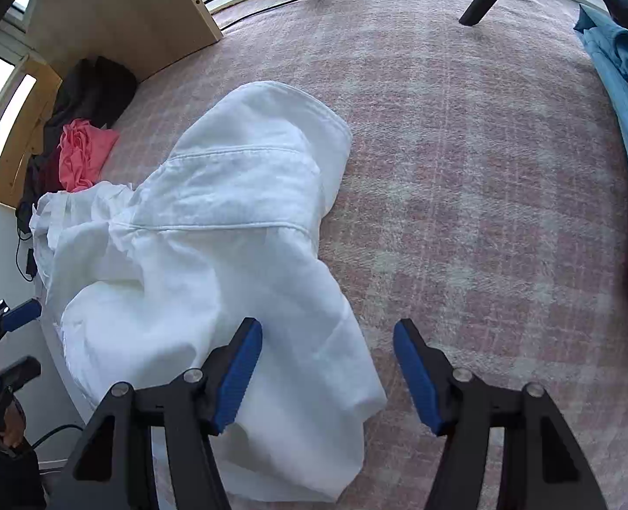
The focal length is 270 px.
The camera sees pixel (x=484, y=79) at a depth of 106 millimeters.
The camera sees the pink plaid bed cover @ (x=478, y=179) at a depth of 102 millimeters.
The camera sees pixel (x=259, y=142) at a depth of 101 millimeters.
